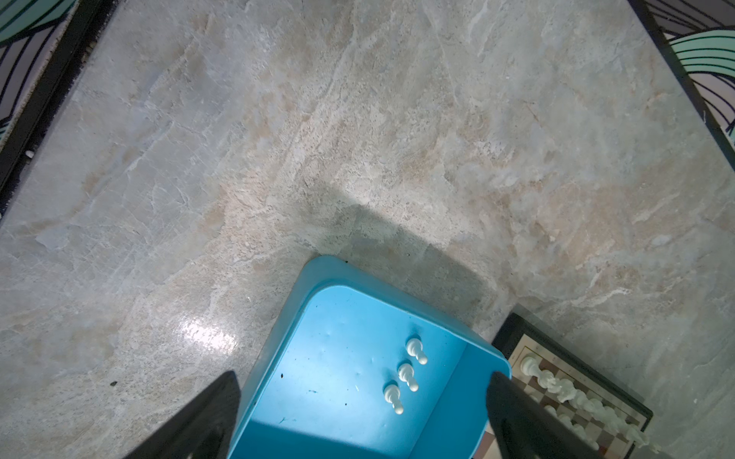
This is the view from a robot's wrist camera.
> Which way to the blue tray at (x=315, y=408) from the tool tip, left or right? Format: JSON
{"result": "left"}
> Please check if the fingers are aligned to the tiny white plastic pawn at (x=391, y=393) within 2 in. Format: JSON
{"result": false}
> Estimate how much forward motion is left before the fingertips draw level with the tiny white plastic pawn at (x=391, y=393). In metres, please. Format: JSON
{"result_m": 0.095}
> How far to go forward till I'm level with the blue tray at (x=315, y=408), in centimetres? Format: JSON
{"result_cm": 8.4}
